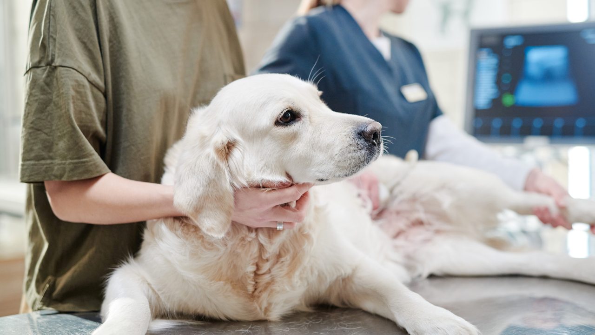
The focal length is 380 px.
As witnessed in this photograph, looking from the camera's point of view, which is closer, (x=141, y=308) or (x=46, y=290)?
(x=141, y=308)

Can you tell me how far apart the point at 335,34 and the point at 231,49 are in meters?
0.39

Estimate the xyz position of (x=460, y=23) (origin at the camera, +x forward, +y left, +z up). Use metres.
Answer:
(2.46, -1.06, 0.93)

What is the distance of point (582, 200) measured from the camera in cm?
114

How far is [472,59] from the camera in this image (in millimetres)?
1947

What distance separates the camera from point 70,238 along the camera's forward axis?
847 millimetres

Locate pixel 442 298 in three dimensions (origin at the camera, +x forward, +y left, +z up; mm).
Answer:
(847, -324, -292)

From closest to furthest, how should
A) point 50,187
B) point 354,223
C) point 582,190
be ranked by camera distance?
1. point 50,187
2. point 354,223
3. point 582,190

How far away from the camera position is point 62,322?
759mm

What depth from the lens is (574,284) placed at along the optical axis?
92cm

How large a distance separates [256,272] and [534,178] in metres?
1.06

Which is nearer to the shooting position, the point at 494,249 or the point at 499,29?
the point at 494,249

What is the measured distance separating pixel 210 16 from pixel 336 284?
793mm

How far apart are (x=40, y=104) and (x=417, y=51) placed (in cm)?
147

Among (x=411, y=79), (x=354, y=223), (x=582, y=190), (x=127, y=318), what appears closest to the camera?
(x=127, y=318)

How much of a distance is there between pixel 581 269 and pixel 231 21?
1.14 m

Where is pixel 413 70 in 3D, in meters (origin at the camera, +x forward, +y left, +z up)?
(1.59, -0.48, 0.41)

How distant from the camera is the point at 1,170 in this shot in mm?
2725

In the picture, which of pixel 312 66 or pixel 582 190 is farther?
pixel 582 190

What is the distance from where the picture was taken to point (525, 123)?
1.90 m

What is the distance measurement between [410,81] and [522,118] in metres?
0.76

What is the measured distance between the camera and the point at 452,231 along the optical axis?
1.18 m

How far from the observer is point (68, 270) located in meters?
0.85
